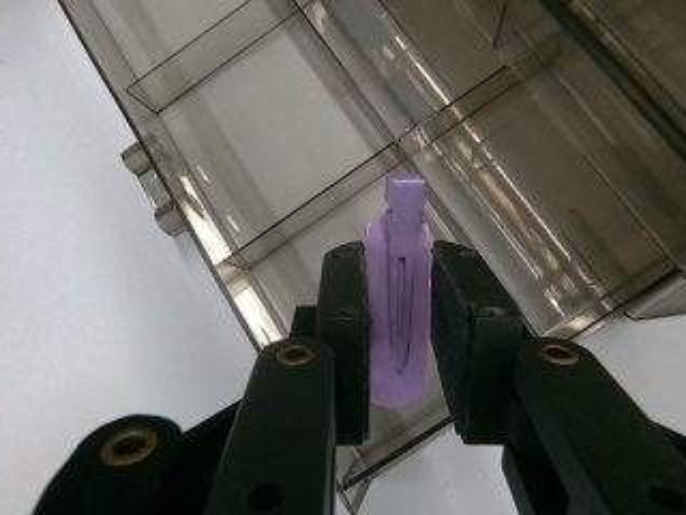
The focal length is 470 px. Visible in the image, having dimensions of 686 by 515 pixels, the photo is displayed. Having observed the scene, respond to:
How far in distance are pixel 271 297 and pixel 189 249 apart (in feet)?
0.114

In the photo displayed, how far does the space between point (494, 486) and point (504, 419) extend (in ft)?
0.240

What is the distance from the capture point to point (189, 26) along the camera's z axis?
180 mm

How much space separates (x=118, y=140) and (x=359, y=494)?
151mm

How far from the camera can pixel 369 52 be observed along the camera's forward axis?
0.537ft

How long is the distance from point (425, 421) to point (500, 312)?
7.7 centimetres

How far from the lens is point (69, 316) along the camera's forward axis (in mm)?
167

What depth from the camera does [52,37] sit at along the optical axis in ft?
0.623

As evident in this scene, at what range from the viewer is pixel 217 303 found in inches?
6.26

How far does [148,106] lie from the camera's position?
0.572 feet

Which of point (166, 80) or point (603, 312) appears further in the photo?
point (166, 80)

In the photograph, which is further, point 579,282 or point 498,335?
point 579,282

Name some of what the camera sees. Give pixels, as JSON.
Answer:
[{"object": "clear smoky organizer box", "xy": [359, 138]}]

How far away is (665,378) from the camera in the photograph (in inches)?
5.22

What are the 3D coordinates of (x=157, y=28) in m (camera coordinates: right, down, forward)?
(-0.072, -0.089, 0.182)

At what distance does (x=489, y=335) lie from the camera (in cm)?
7.5

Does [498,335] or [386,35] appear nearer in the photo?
[498,335]

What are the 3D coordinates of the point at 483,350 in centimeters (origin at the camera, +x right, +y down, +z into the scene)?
(2.3, 1.5, 7.6)
